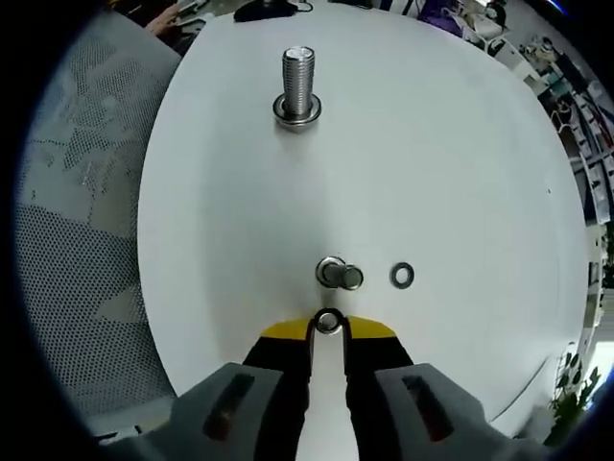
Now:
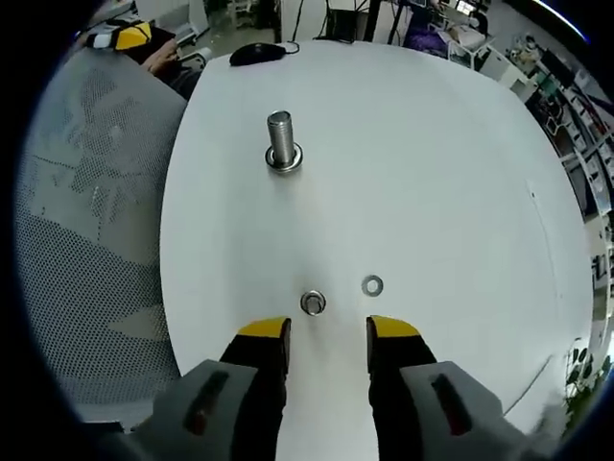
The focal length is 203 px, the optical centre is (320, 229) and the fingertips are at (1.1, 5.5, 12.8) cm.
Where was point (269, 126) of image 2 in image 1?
[284, 63]
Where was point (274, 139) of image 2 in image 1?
[289, 83]
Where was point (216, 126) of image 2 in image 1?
[214, 76]
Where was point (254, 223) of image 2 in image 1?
[254, 188]
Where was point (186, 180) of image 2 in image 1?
[173, 134]
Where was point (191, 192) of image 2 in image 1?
[177, 148]
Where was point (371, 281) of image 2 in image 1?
[401, 269]
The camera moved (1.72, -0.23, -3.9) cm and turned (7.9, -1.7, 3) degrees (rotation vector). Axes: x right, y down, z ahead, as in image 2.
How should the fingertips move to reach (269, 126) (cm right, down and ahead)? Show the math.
In image 1: (284, 63)
Lens distortion: too large to triangulate
Estimated depth ≈ 14.1 cm
Right of the camera ≈ -4.0 cm
Down from the camera ≈ -8.1 cm
Offset = (right, down, depth) − fingertips = (-4.0, -8.1, 14.1) − (1.1, 5.5, 12.8) = (-5.1, -13.6, 1.3) cm
If I closed now, would that point be between the fingertips? no
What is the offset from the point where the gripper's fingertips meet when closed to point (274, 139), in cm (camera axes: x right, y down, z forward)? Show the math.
In image 1: (289, 83)
Lens distortion: too large to triangulate
Estimated depth ≈ 15.4 cm
Right of the camera ≈ -3.8 cm
Down from the camera ≈ -7.4 cm
Offset = (right, down, depth) − fingertips = (-3.8, -7.4, 15.4) − (1.1, 5.5, 12.8) = (-4.9, -12.9, 2.6) cm
If I closed now, would that point be between the fingertips? no
